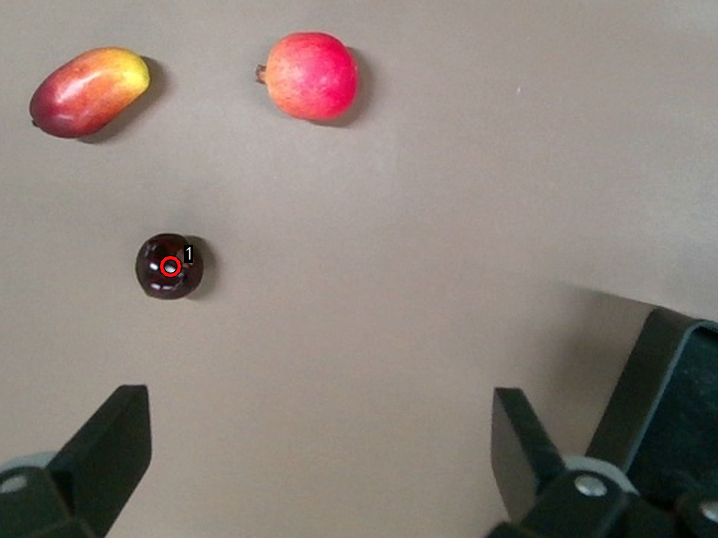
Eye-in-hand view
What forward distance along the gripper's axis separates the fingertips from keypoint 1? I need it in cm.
34.8
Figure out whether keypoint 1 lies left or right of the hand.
left
